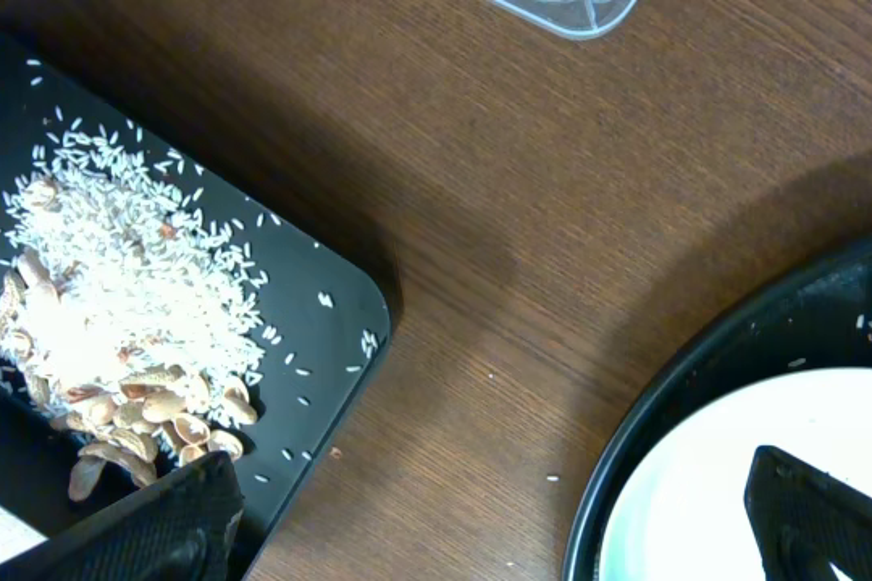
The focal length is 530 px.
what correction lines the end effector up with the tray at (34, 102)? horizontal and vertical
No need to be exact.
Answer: 22 centimetres to the left / 4 centimetres up
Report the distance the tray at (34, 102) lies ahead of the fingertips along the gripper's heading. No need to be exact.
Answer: 19 centimetres
